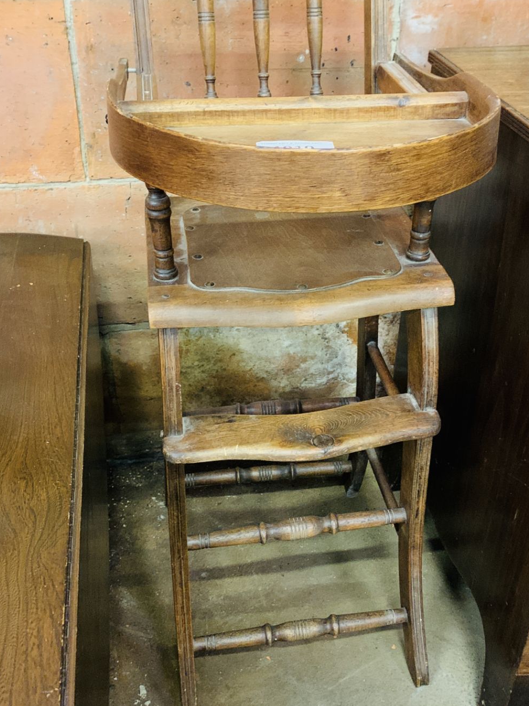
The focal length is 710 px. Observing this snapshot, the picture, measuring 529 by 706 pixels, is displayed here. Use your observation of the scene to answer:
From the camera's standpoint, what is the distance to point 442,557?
1494 mm

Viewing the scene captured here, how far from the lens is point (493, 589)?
1128mm

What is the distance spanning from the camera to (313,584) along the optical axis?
4.64ft

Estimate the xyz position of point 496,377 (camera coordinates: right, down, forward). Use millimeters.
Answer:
(356, 37, 1087)

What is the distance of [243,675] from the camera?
127 cm

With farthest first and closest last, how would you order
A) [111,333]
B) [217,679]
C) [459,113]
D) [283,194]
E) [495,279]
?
1. [111,333]
2. [217,679]
3. [495,279]
4. [459,113]
5. [283,194]

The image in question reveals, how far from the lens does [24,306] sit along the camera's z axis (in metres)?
1.16

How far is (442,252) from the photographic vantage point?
1.33 m

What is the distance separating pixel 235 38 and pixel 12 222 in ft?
1.81

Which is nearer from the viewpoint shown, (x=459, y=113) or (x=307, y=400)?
(x=459, y=113)

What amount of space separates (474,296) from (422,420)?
300 mm

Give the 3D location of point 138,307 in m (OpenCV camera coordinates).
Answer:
(-0.27, -0.10, 1.52)

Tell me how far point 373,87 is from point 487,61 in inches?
8.9

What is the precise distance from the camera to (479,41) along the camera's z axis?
4.35ft

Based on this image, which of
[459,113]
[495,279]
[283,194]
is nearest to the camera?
[283,194]

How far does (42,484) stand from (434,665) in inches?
32.4

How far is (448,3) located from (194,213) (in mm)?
651

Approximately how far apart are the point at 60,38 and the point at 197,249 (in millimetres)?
541

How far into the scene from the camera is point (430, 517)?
5.13 ft

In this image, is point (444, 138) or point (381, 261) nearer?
point (444, 138)

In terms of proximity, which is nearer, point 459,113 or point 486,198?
point 459,113

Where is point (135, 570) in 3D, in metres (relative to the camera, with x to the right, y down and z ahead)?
(-0.26, 0.43, 1.45)

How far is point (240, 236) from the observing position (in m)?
1.00
